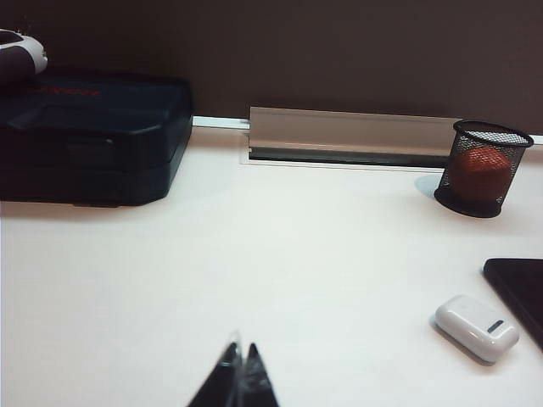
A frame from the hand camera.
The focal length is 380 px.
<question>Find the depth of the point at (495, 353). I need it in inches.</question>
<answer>10.9 inches</answer>
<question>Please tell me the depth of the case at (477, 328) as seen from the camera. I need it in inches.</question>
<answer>11.4 inches</answer>
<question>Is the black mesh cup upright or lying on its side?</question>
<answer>It is upright.</answer>
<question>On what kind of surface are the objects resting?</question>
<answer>The objects are resting on a smooth white tabletop.</answer>
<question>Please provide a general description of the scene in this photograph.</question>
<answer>A white tabletop holds a dark case at the left, a black mesh cup at the right, and a small white rounded object near the lower right. Part of a flat black item is visible at the right edge, and the dark tips of a gripper appear at the bottom. A dark wall or panel stands behind the table.</answer>
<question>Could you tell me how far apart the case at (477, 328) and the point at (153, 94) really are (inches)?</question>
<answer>18.1 inches</answer>
